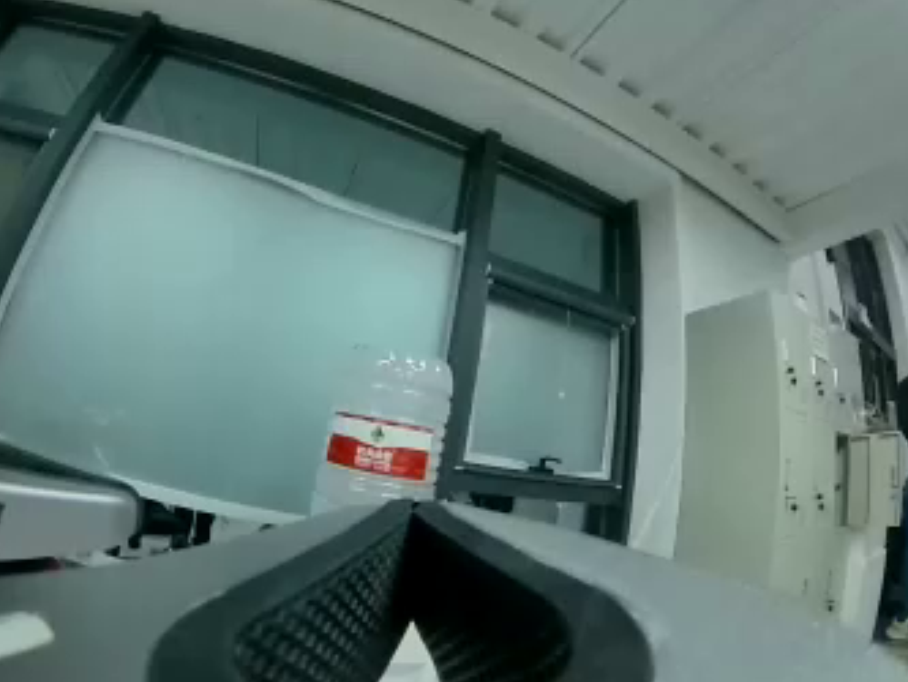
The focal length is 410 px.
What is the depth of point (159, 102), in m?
1.491
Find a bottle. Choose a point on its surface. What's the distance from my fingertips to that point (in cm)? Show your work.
Where the fingertips would meet: pixel (389, 496), depth ~ 10.7 cm
Bottle: pixel (388, 426), depth ~ 72.9 cm
Ahead = object depth - fingertip depth = 72.9 - 10.7 = 62.2 cm
Right of the fingertips ~ -4.2 cm
Down from the fingertips ~ 17.3 cm
Total distance = sqrt(ahead**2 + right**2 + down**2) = sqrt(62.2**2 + (-4.2)**2 + 17.3**2) = 64.7 cm
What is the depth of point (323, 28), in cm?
147.7
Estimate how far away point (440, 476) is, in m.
1.373
